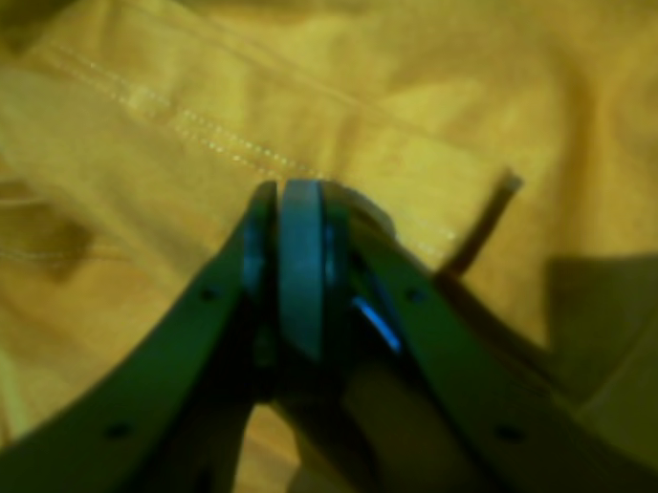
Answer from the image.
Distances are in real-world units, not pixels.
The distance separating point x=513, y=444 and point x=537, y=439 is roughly 0.3cm.
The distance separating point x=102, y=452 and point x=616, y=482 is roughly 5.1cm.
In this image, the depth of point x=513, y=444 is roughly 5.8cm.
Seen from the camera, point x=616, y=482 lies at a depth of 5.3cm.
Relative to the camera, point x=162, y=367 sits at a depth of 6.7cm.
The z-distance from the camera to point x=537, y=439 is 5.8cm.
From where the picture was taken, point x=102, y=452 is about 5.3cm away.
